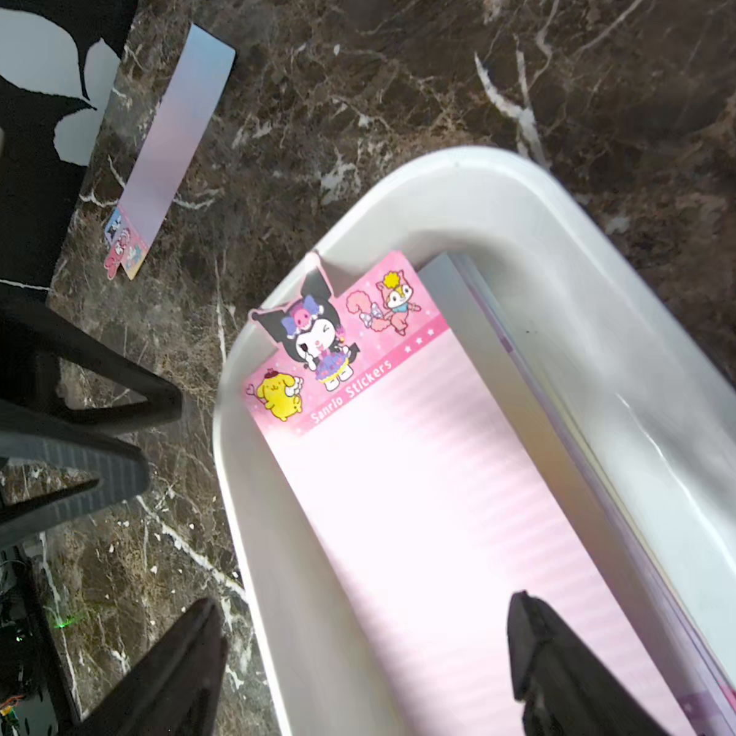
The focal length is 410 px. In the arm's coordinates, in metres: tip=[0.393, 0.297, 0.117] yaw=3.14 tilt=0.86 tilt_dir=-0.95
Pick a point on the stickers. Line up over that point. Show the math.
Stickers: pixel (417, 509)
Going straight down, the gripper lands at: (474, 559)
Offset right in the picture ≈ -0.019 m
Offset up in the picture ≈ 0.016 m
Picture right, in the arm's axes = (cos(yaw), sin(yaw)) = (cos(3.14), sin(3.14)) = (-1.000, 0.002)
Picture up, in the arm's axes = (-sin(yaw), cos(yaw)) = (-0.002, -1.000)
Move = offset right · picture right + offset up · picture up = -0.019 · (-1.000, 0.002) + 0.016 · (-0.002, -1.000) = (0.019, -0.016) m
New position = tip + move = (0.393, 0.297) + (0.019, -0.016) = (0.412, 0.281) m
Distance to move = √(0.019² + (-0.016)²) = 0.025 m
Already lined up (within 0.02 m)? 0.025 ≥ 0.02, so no
